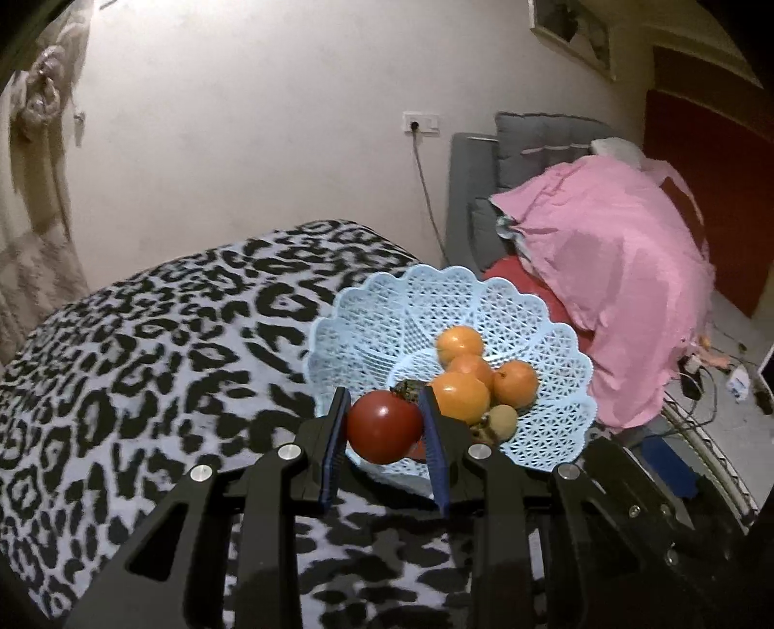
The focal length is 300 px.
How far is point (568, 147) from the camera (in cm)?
112.6
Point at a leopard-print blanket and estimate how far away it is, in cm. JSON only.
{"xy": [145, 339], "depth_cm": 26.4}
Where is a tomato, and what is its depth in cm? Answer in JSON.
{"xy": [385, 426], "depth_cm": 10.0}
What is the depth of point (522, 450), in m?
0.181
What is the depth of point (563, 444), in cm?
15.8
